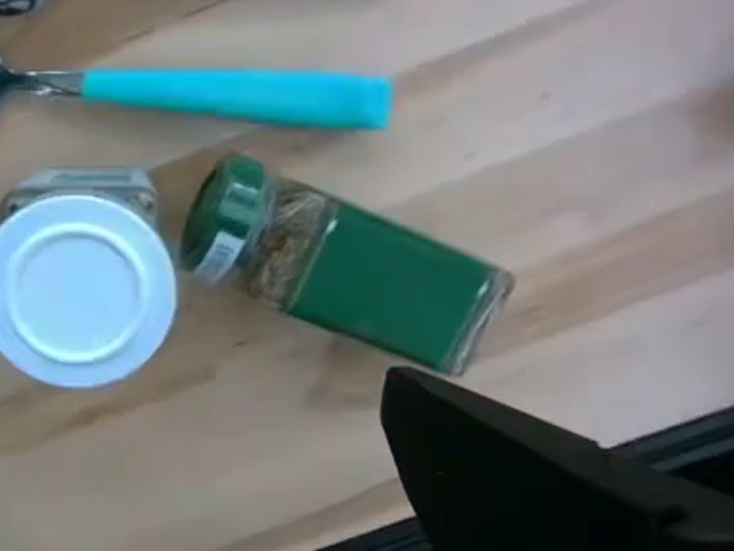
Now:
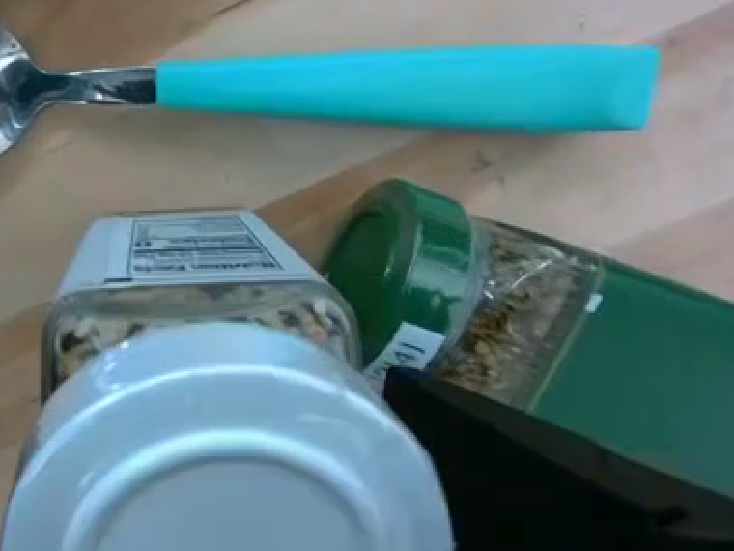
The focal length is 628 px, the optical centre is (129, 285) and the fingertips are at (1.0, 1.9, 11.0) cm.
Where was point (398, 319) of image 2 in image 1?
[216, 230]
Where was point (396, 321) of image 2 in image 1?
[215, 231]
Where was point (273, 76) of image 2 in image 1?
[156, 82]
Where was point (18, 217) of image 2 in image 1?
out of view
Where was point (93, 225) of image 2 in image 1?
[39, 173]
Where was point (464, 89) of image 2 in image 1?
[274, 98]
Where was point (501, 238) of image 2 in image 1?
[286, 189]
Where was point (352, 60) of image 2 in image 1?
[206, 76]
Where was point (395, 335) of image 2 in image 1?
[214, 240]
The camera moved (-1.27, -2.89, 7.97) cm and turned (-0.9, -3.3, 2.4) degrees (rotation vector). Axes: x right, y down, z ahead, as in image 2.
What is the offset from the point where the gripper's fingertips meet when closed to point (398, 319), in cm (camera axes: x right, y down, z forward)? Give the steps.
Match in image 1: (216, 230)
Lens distortion: small
Without the rotation = (216, 230) rotated by (0.9, 3.3, -2.4) degrees = (251, 215)
Shift in x = 251 - 398 = -147 px
Pixels from centre = 251 - 129 = 122 px
Depth = (focal length · move right - pixels from centre · move ahead) / shift = (628 · (-1.27) - 122 · 7.97) / (-147) = (-797.56 - 972.34) / (-147) = -1769.9 / (-147) = 12.0 cm
Right of the camera = (x - centre x) · depth / focal length = (398 - 129) · 12.0 / 628 = 5.1 cm
Down from the camera = (y - centre y) · depth / focal length = (319 - 285) · 12.0 / 628 = 0.6 cm
Offset = (right, down, depth) - fingertips = (5.1, 0.6, 12.0) - (1.0, 1.9, 11.0) = (4.1, -1.3, 1.0) cm
Is that point where the fingertips would close? maybe
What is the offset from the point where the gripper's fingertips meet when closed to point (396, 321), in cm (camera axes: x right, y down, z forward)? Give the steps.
Match in image 1: (215, 231)
Lens distortion: small
Without the rotation = (215, 231) rotated by (0.9, 3.3, -2.4) degrees = (250, 216)
Shift in x = 250 - 396 = -146 px
Pixels from centre = 250 - 129 = 121 px
Depth = (focal length · move right - pixels from centre · move ahead) / shift = (628 · (-1.27) - 121 · 7.97) / (-146) = (-797.56 - 964.37) / (-146) = -1761.93 / (-146) = 12.1 cm
Right of the camera = (x - centre x) · depth / focal length = (396 - 129) · 12.1 / 628 = 5.1 cm
Down from the camera = (y - centre y) · depth / focal length = (321 - 285) · 12.1 / 628 = 0.7 cm
Offset = (right, down, depth) - fingertips = (5.1, 0.7, 12.1) - (1.0, 1.9, 11.0) = (4.1, -1.2, 1.1) cm
Is that point where the fingertips would close? maybe
